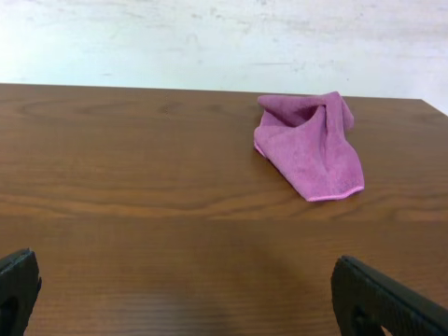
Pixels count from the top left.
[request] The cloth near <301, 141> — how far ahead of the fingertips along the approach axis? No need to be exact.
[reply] 30 centimetres from the fingertips.
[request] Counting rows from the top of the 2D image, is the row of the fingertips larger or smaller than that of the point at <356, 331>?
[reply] The row number is smaller for the fingertips.
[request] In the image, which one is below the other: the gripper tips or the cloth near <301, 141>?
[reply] In the image, the gripper tips are below the cloth near <301, 141>.
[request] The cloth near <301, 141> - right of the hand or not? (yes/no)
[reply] Yes.
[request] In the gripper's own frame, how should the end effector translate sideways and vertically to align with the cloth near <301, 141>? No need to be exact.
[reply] You'd move 15 centimetres to the right and 6 centimetres down.
